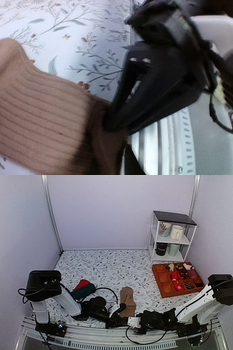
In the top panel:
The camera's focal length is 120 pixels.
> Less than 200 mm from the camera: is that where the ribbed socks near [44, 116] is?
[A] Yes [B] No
[A]
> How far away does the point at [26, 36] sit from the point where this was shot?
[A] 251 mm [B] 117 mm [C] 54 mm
[B]
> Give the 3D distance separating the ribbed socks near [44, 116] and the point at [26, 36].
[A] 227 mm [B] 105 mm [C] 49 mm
[B]
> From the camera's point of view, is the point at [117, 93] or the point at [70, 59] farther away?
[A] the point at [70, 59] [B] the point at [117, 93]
[A]
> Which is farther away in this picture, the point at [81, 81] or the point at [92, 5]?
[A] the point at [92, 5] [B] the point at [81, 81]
[A]
